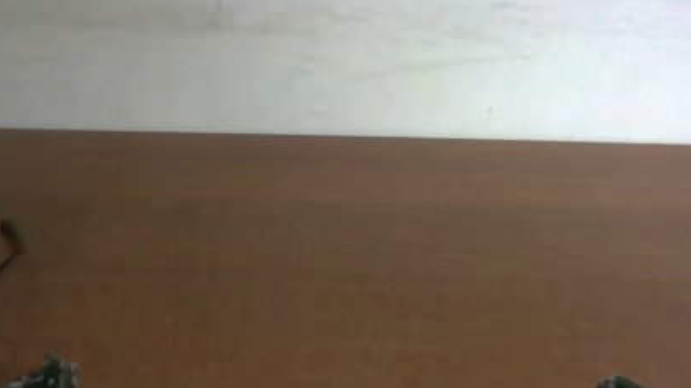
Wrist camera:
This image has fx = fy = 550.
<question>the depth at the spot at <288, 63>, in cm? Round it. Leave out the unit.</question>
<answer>59</answer>
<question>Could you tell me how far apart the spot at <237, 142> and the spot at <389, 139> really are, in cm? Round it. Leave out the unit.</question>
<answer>17</answer>
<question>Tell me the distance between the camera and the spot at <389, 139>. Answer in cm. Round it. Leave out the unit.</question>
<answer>63</answer>
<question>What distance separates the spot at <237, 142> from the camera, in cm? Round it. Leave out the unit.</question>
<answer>61</answer>
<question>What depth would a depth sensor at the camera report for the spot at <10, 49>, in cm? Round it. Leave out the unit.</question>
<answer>59</answer>
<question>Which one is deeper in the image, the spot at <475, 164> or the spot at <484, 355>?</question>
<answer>spot at <475, 164></answer>
